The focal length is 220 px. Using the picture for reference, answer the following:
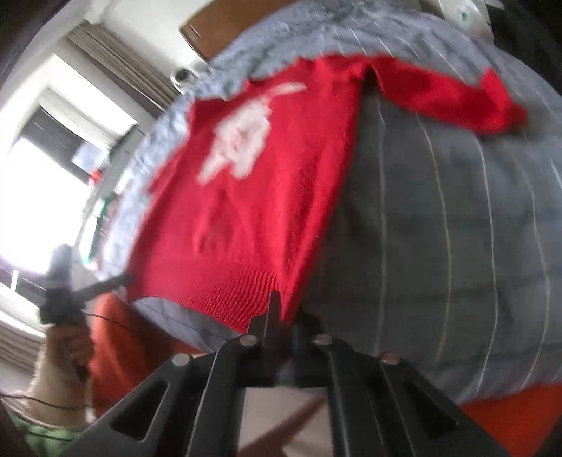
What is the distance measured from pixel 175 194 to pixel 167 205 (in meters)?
0.024

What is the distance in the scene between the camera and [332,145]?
0.196m

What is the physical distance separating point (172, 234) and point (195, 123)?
0.270 meters

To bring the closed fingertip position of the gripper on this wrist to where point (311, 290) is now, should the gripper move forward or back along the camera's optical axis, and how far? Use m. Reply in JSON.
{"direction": "forward", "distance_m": 0.037}

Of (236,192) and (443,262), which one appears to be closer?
(443,262)

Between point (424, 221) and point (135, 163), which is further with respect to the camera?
point (135, 163)

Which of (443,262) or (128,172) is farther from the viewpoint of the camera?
(128,172)

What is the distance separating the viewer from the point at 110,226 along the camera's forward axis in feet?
1.933

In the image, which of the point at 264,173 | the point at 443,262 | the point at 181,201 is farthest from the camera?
the point at 181,201

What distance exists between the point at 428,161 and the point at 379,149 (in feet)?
0.167

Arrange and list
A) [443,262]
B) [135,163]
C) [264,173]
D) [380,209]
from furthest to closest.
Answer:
[135,163]
[264,173]
[380,209]
[443,262]

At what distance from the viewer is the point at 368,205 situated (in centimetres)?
16.8

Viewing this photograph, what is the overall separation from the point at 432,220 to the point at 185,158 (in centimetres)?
41.3

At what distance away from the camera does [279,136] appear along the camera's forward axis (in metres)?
0.251

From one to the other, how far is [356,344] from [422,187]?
0.435 feet

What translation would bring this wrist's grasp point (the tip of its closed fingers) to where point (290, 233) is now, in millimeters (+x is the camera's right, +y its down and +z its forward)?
(5, -43, 46)

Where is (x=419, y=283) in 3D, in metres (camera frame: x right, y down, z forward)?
(0.093, 0.029, 0.125)

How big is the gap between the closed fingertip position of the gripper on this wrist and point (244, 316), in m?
0.059

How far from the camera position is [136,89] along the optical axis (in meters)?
1.530

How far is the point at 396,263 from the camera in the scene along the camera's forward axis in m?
0.139

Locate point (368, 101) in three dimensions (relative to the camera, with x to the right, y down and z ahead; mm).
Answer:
(111, -182, 221)

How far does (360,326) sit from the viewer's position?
0.137 meters

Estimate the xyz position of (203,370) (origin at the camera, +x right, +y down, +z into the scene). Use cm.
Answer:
(-2.9, 4.6, 6.5)

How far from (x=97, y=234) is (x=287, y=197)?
0.837m

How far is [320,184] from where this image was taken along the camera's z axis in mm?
183

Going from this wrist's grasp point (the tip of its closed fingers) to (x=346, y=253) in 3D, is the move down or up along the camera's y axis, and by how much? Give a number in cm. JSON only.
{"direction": "up", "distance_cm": 2.8}

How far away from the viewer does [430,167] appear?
149 mm
